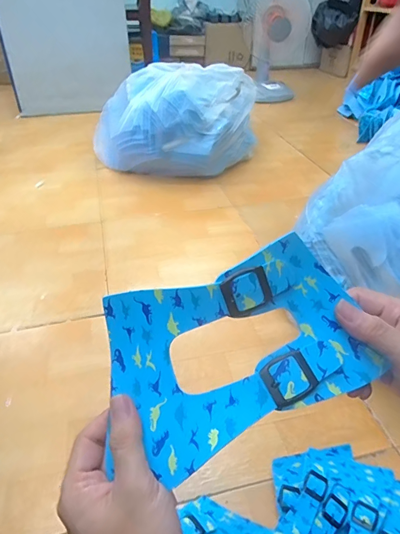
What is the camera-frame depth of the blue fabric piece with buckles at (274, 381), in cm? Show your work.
Opposite edges: (111, 396), (332, 277)
Physical size across the line of sight ≈ 17.1 cm
Size in pixels = √((332 - 111)² + (396 - 277)²) = 251 px
Focal length ≈ 390 px
Depth = focal length · physical size / size in pixels = 390 · 17.1 / 251 = 26.6 cm
